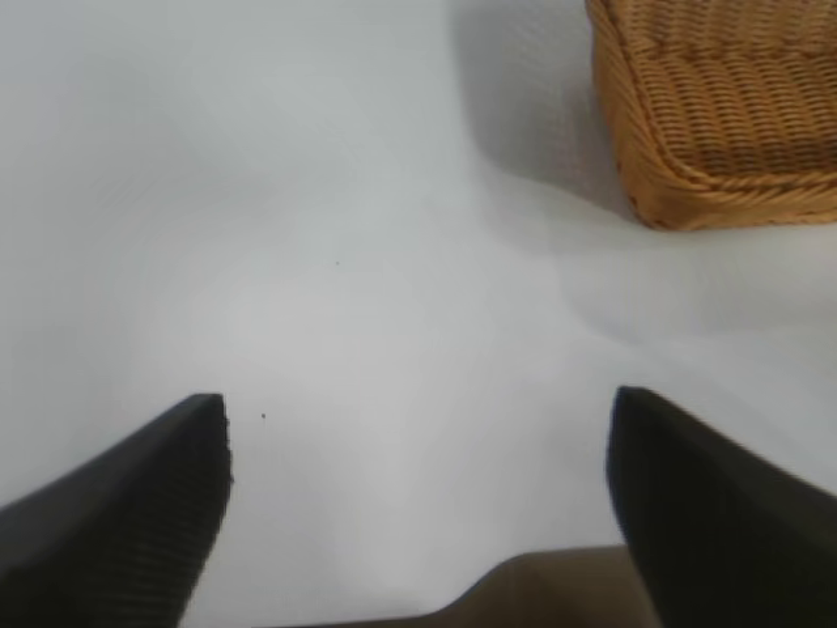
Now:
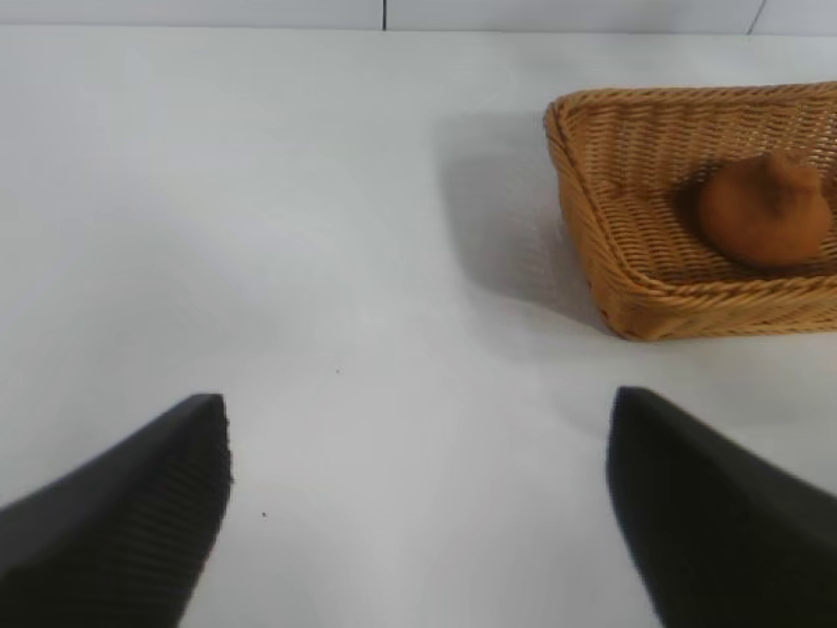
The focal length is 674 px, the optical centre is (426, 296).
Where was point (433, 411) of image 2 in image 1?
[441, 307]
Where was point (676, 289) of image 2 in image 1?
[722, 184]
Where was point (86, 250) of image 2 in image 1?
[52, 117]
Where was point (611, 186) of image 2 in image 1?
[651, 44]
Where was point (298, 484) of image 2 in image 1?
[298, 385]
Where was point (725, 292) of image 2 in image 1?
[777, 187]
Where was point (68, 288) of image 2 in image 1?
[36, 162]
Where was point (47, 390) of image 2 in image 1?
[23, 280]
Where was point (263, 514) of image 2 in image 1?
[262, 416]
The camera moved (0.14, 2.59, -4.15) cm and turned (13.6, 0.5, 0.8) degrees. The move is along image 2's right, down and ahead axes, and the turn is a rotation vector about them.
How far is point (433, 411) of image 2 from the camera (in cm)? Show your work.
Same point in image 1: (441, 307)
Lens distortion: small
With the camera's turn undone = (441, 307) rotated by (-13.6, -0.5, -0.8) degrees = (437, 471)
Shift in y = 471 - 411 = 60 px
Pixels from centre = 471 - 296 = 175 px
Depth = (focal length · move down - pixels from centre · move ahead) / shift = (674 · 2.59 - 175 · (-4.15)) / 60 = (1745.66 - (-726.25)) / 60 = 2471.91 / 60 = 41.2 cm
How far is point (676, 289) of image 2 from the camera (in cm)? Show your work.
Same point in image 1: (722, 184)
Lens distortion: small
With the camera's turn undone = (722, 184) rotated by (-13.6, -0.5, -0.8) degrees = (711, 341)
Shift in y = 341 - 289 = 52 px
Pixels from centre = 341 - 296 = 45 px
Depth = (focal length · move down - pixels from centre · move ahead) / shift = (674 · 2.59 - 45 · (-4.15)) / 52 = (1745.66 - (-186.75)) / 52 = 1932.41 / 52 = 37.2 cm
